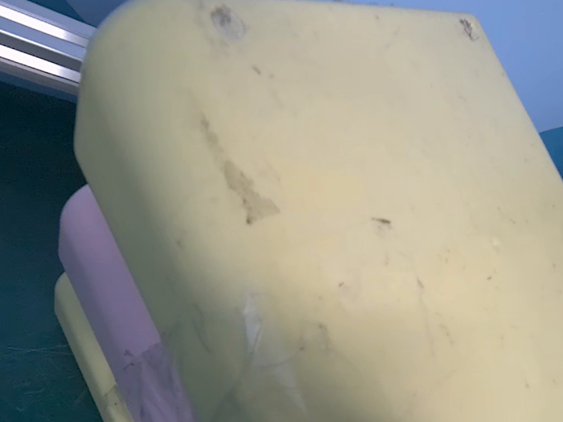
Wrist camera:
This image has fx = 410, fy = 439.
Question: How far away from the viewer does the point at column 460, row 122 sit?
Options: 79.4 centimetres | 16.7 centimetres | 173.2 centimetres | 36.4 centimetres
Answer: 16.7 centimetres

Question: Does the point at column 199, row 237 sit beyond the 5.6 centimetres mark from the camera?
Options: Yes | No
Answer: Yes

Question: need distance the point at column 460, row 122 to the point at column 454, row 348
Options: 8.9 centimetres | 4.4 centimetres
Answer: 8.9 centimetres

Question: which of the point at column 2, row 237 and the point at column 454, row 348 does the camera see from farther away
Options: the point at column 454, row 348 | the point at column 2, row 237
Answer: the point at column 2, row 237

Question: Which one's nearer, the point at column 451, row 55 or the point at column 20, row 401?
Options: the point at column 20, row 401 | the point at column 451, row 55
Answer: the point at column 451, row 55

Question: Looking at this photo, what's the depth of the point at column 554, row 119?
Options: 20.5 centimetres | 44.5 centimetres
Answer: 44.5 centimetres

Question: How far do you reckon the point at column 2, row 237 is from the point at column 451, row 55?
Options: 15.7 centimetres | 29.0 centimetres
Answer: 29.0 centimetres

